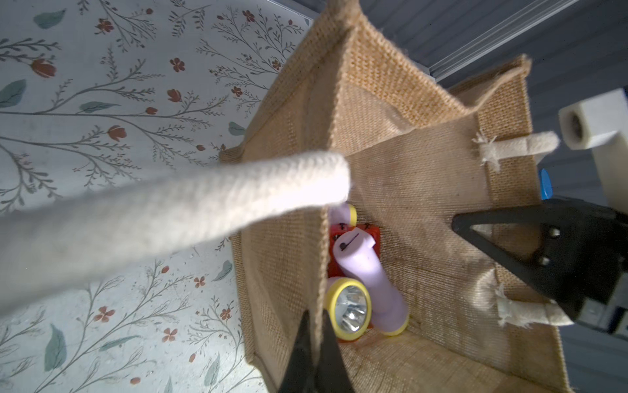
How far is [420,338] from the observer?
22.3 cm

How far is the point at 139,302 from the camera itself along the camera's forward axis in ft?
0.756

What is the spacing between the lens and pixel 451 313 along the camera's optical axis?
20.3cm

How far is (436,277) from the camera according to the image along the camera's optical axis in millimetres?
212

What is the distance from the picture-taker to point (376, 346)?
0.222 meters

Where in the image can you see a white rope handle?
[170,218]

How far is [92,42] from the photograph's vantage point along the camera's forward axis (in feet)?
0.777

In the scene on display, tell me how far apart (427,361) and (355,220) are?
0.143 metres

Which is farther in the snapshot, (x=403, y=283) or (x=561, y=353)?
(x=403, y=283)

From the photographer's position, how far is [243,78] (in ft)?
1.082

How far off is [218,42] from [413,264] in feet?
1.229

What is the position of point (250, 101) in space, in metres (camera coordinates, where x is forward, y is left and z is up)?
(0.332, 0.095, 0.134)

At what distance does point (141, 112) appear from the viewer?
0.253m

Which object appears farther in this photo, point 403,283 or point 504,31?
point 504,31

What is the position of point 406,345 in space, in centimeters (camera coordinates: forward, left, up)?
(21.8, -9.3, -13.9)

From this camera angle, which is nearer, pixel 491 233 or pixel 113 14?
pixel 491 233

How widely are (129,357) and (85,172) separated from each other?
0.591 feet

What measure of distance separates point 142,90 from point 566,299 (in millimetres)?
421
